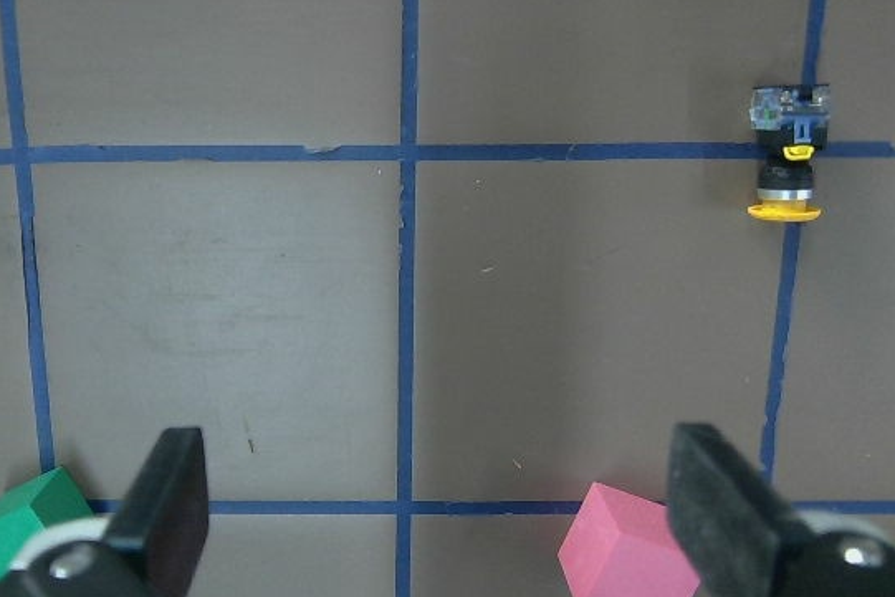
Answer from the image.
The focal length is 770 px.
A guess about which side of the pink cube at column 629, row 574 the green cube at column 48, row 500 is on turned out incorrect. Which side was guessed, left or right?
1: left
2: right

2

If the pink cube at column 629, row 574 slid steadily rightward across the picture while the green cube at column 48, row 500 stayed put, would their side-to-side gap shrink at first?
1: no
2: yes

1

